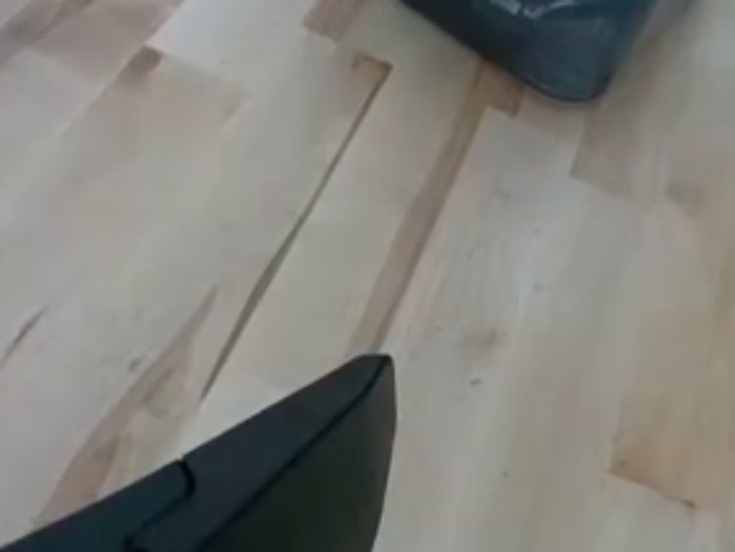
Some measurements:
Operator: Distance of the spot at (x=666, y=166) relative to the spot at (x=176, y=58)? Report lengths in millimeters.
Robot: 211
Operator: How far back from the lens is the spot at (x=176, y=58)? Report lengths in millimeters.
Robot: 347
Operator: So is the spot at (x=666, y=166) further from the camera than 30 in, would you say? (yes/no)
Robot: no
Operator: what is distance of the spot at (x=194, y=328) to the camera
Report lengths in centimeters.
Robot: 28.7
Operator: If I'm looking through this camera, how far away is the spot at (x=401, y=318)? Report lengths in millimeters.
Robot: 300
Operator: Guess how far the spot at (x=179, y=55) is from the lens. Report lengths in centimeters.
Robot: 34.8
